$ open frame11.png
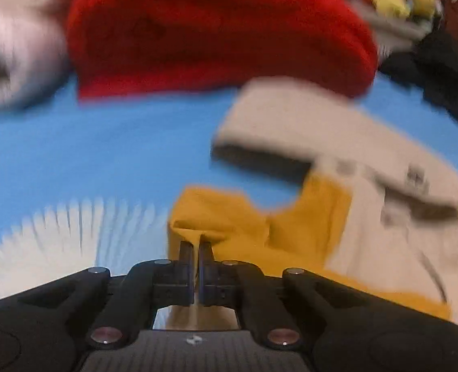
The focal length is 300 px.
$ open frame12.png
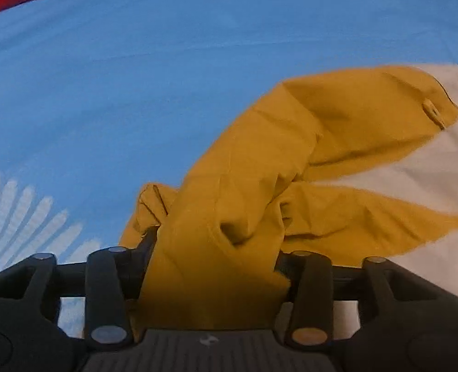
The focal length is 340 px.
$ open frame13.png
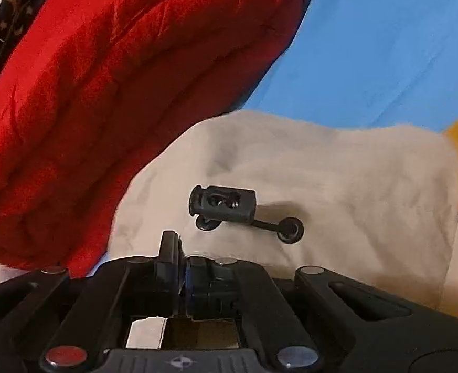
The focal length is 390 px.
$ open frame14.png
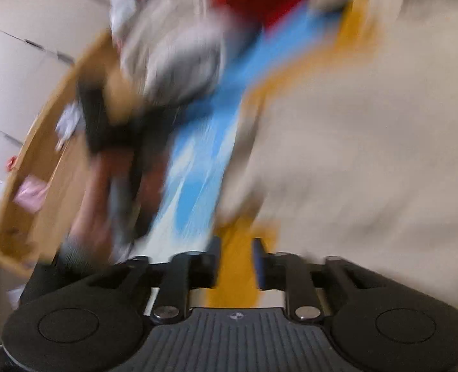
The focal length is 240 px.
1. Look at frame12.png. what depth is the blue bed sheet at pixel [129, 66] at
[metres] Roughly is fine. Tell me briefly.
0.27 meters.
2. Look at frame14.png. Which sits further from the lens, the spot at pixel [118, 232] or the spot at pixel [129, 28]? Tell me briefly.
The spot at pixel [129, 28] sits farther back.
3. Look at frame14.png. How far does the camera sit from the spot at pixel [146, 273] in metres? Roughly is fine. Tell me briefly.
I'd say 0.08 meters.
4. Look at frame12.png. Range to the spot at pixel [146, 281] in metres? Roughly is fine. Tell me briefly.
0.10 meters, roughly.
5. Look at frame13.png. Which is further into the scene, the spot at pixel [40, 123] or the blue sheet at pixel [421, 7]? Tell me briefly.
The spot at pixel [40, 123].
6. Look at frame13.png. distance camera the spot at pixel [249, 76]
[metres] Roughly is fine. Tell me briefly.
Roughly 0.42 meters.
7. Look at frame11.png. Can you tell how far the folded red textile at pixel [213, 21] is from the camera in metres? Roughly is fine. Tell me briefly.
That's 0.38 meters.
